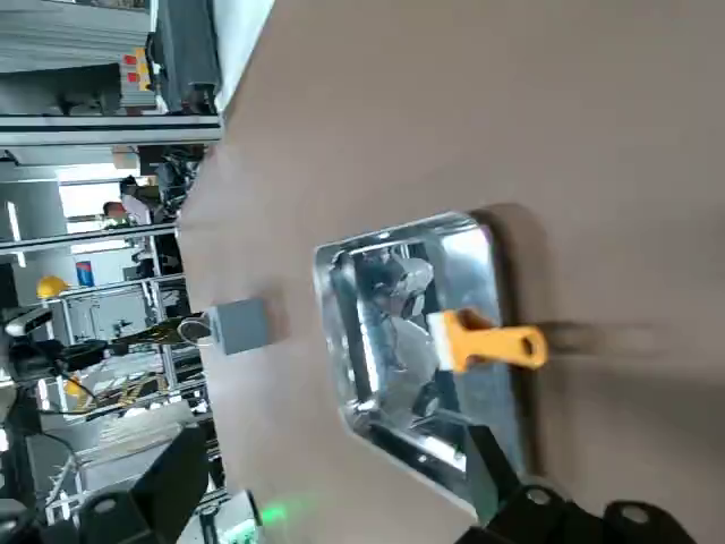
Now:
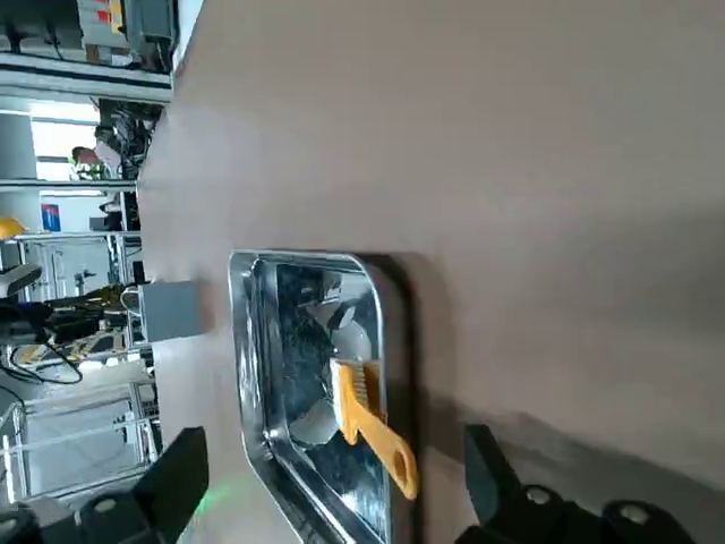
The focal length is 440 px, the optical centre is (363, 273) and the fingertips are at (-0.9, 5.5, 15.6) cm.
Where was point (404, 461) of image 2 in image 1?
[530, 341]
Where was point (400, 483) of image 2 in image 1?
[525, 360]
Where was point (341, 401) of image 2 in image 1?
[445, 343]
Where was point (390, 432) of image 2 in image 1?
[511, 330]
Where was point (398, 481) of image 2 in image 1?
[522, 360]
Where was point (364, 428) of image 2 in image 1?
[477, 347]
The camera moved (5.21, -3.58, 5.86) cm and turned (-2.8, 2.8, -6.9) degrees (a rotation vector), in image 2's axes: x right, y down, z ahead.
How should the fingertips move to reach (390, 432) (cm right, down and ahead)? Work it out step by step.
In image 1: (511, 330)
Lens distortion: small
With the camera's turn undone = (511, 330) rotated by (2.8, -2.8, 6.9) degrees = (480, 323)
Shift in y = 323 - 432 = -109 px
Pixels from centre = 323 - 273 = 50 px
Depth = (focal length * move down - pixels from centre * move ahead) / shift = (440 * (-3.58) - 50 * 5.86) / (-109) = (-1575.2 - 293) / (-109) = -1868.2 / (-109) = 17.1 cm
Right of the camera = (x - centre x) * depth / focal length = (390 - 363) * 17.1 / 440 = 1.0 cm
Down from the camera = (y - centre y) * depth / focal length = (432 - 273) * 17.1 / 440 = 6.2 cm
From the fingertips = (right, down, depth) - fingertips = (1.0, 6.2, 17.1) - (-0.9, 5.5, 15.6) = (1.9, 0.7, 1.5) cm
Is that point where the fingertips would close? no
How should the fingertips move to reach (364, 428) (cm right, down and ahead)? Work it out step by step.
In image 1: (477, 347)
Lens distortion: small
With the camera's turn undone = (477, 347) rotated by (2.8, -2.8, 6.9) degrees = (445, 336)
Shift in y = 336 - 428 = -92 px
Pixels from centre = 336 - 273 = 63 px
Depth = (focal length * move down - pixels from centre * move ahead) / shift = (440 * (-3.58) - 63 * 5.86) / (-92) = (-1575.2 - 369.18) / (-92) = -1944.38 / (-92) = 21.1 cm
Right of the camera = (x - centre x) * depth / focal length = (364 - 363) * 21.1 / 440 = 0.0 cm
Down from the camera = (y - centre y) * depth / focal length = (428 - 273) * 21.1 / 440 = 7.4 cm
From the fingertips = (right, down, depth) - fingertips = (0.0, 7.4, 21.1) - (-0.9, 5.5, 15.6) = (0.9, 1.9, 5.5) cm
Is that point where the fingertips would close? no
